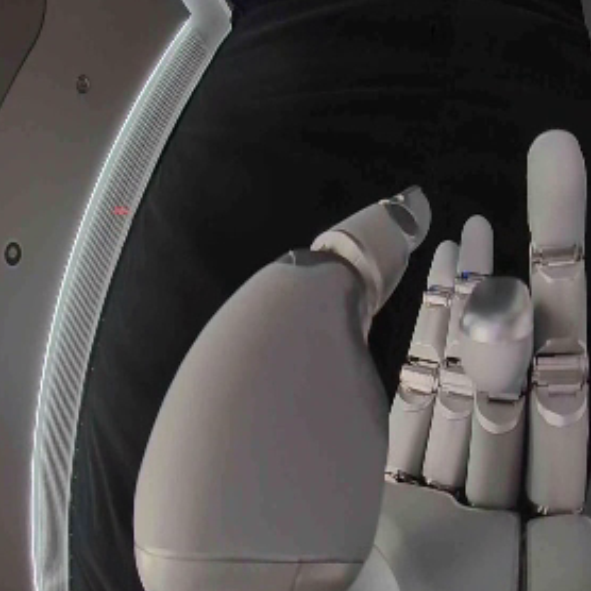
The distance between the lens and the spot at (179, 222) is 39 in.
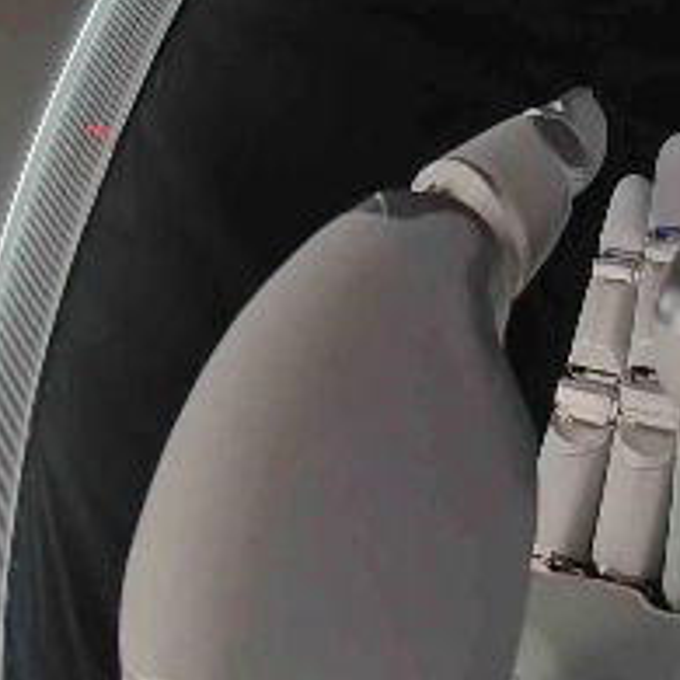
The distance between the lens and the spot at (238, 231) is 33 in.
